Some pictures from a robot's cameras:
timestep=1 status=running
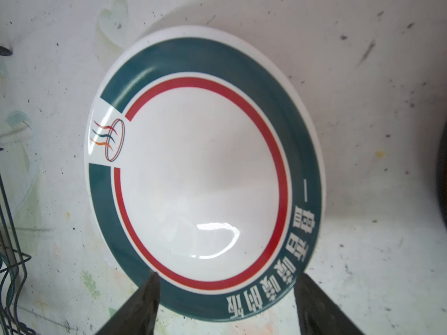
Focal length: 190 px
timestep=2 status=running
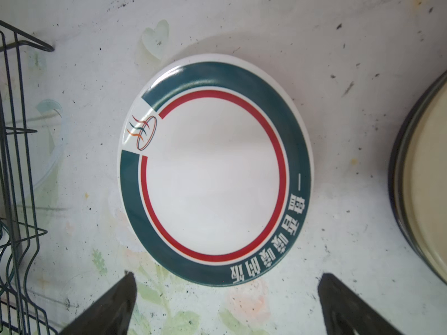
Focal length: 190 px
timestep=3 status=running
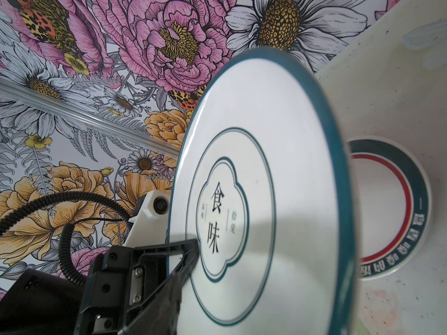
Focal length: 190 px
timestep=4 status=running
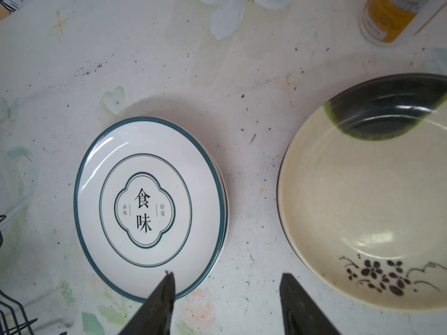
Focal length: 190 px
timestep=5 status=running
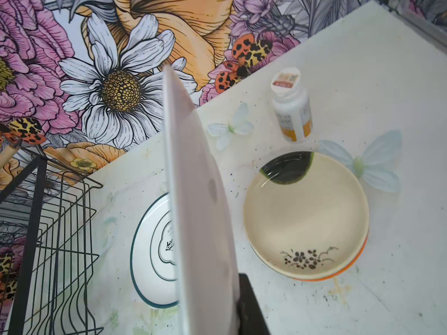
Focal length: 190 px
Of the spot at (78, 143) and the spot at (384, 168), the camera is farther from the spot at (78, 143).
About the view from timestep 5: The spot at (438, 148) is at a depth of 228 millimetres.
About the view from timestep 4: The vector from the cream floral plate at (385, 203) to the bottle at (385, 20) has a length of 129 millimetres.
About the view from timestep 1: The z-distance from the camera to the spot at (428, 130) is 92 millimetres.
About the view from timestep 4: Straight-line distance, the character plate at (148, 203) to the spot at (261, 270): 138 millimetres.
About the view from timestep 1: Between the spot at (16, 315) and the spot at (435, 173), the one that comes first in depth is the spot at (435, 173).
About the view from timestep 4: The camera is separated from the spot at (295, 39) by 185 millimetres.
